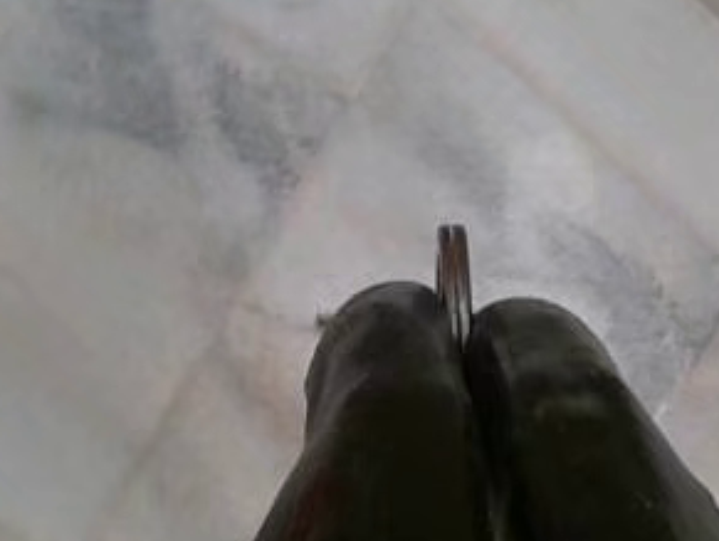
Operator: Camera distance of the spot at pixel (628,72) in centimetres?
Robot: 70.1
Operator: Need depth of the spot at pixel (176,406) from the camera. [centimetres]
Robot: 66.7
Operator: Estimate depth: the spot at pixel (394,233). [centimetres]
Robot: 68.3
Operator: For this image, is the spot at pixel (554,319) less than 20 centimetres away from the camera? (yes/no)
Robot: yes
